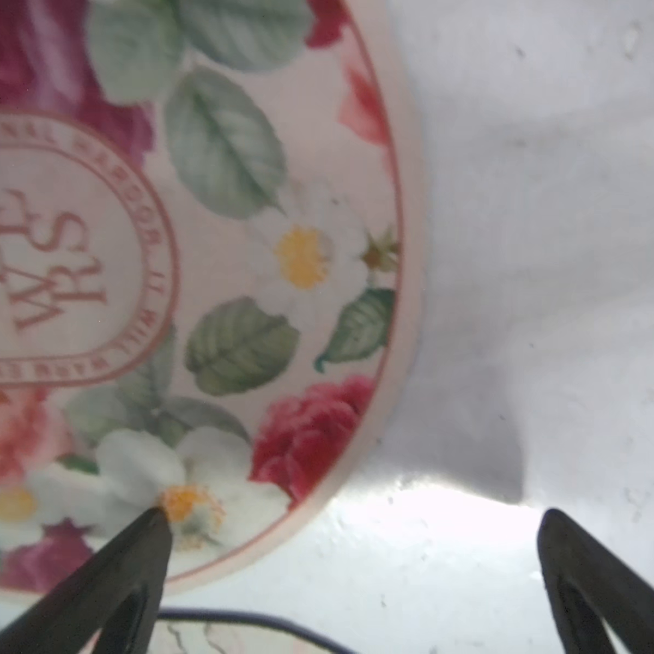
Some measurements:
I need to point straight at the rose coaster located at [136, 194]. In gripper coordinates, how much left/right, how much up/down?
Left 0.047m / up 0.076m.
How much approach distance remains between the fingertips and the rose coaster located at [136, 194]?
Approximately 0.017m.
